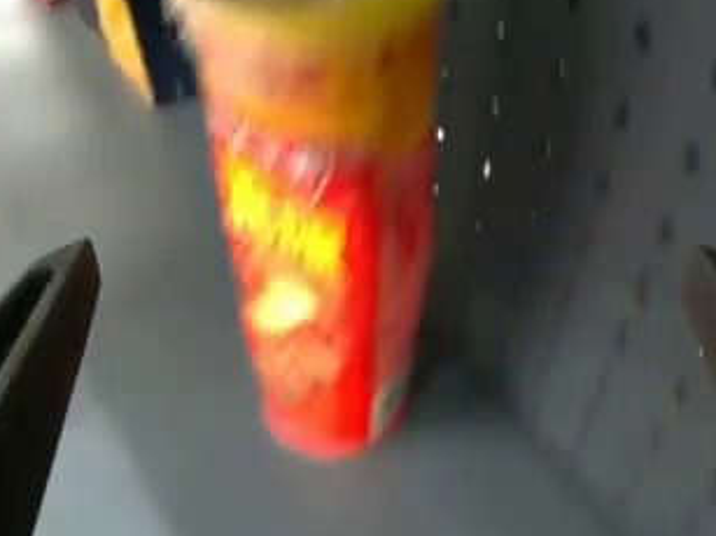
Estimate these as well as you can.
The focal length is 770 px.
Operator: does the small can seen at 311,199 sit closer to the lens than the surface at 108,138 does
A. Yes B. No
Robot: A
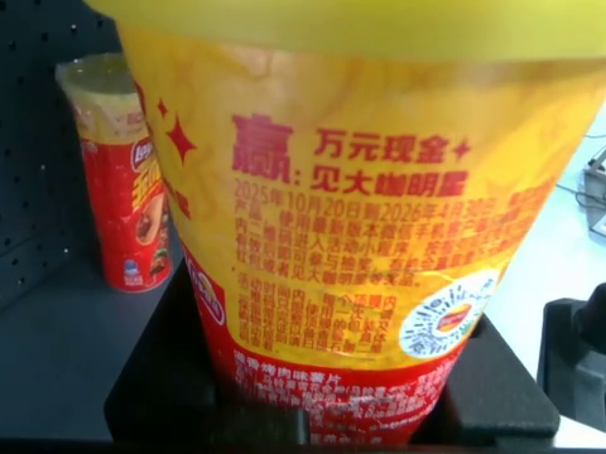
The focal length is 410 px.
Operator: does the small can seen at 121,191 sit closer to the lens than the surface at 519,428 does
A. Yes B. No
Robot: B
